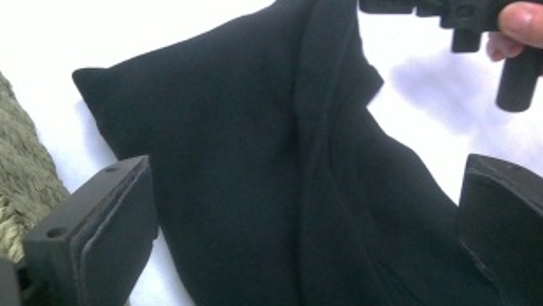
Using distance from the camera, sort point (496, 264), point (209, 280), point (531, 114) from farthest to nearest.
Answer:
point (531, 114)
point (209, 280)
point (496, 264)

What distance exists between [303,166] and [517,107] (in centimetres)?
17.2

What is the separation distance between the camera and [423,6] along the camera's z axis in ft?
0.807

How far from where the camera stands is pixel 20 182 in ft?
0.399

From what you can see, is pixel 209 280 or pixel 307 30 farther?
pixel 307 30

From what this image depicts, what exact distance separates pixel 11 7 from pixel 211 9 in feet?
0.424

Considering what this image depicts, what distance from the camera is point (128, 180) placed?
85 millimetres

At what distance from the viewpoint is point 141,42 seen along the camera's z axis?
0.845 feet

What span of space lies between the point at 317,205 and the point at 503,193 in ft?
0.534

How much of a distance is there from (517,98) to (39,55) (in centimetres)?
32.9

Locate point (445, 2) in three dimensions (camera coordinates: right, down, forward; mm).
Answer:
(106, -92, 231)

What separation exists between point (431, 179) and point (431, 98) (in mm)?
77

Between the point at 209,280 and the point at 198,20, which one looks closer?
the point at 209,280

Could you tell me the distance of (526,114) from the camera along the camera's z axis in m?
0.341

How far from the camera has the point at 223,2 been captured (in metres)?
0.288

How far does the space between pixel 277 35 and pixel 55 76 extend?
0.147m

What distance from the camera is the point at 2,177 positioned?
107 mm

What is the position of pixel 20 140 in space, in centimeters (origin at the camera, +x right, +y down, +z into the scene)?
(-10.7, -0.5, 16.1)

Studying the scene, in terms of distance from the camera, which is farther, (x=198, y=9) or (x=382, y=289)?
(x=198, y=9)

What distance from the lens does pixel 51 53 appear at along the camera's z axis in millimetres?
237

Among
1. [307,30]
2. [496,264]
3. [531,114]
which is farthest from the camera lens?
[531,114]

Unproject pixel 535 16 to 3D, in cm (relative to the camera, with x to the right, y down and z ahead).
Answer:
(14.4, -7.5, 20.7)

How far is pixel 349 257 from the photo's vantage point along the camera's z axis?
0.765 feet
